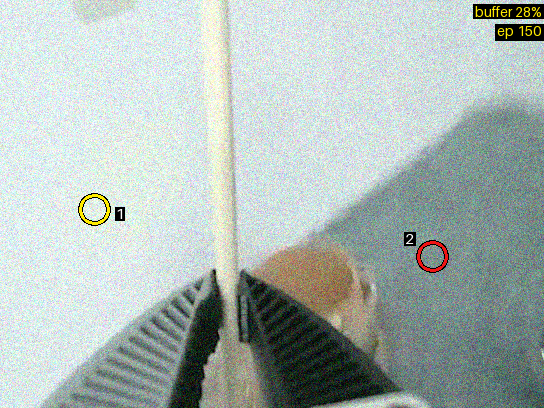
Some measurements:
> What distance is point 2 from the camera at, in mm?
approx. 526 millimeters
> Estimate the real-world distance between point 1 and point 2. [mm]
approx. 376 millimeters
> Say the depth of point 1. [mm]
approx. 475 millimeters
